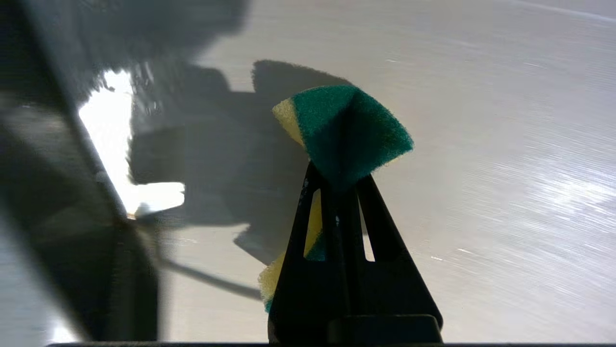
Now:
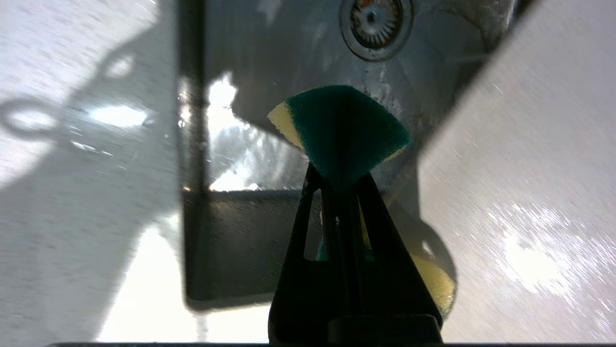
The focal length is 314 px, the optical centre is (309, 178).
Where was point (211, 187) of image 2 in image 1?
[131, 217]
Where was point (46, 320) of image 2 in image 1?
out of view
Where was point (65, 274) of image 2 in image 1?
out of view
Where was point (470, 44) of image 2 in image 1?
out of view
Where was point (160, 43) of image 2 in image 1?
out of view
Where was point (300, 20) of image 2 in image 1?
out of view
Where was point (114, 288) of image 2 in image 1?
out of view
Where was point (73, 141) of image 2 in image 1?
out of view
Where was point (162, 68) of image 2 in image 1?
out of view
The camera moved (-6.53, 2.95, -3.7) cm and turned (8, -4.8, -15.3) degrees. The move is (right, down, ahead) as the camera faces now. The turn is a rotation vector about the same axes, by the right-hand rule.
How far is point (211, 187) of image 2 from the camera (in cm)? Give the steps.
Match in image 1: (131, 217)
Lens distortion: small
Corrected for the turn = (131, 217) rotated by (-8, 4.8, 15.3) degrees = (152, 215)
Parallax in x = 152 - 211 = -59 px
Pixels from centre = 152 - 309 = -157 px
Depth = (focal length * move right - pixels from centre * move ahead) / parallax = (314 * (-6.53) - (-157) * (-3.7)) / (-59) = (-2050.42 - 580.9) / (-59) = -2631.32 / (-59) = 44.6 cm
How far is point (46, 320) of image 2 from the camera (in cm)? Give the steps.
Match in image 1: out of view, so can't triangulate
Estimated depth: about 21.5 cm
